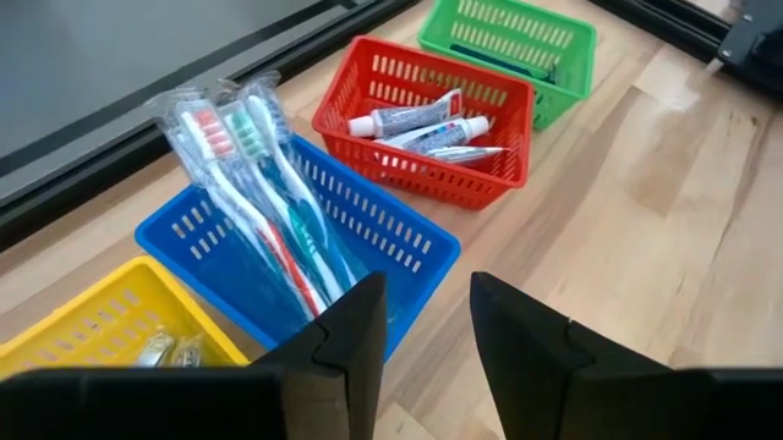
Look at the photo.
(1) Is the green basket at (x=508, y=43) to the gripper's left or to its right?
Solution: right
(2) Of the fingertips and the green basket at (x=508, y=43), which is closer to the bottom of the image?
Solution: the fingertips
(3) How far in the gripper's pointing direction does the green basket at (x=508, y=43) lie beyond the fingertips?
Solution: 356 millimeters
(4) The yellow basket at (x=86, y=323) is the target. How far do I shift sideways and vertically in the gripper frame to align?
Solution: 172 millimeters to the left, 64 millimeters down
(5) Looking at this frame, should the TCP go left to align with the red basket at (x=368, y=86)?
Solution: yes
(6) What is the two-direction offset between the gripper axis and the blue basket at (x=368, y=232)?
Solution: 29 millimeters to the left, 47 millimeters down
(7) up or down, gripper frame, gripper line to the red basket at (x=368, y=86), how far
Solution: 50 millimeters up
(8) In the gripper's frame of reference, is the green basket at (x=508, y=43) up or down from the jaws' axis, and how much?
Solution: 92 millimeters up
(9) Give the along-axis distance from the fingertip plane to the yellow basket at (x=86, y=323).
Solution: 78 millimeters
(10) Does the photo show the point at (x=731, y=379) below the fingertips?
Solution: yes
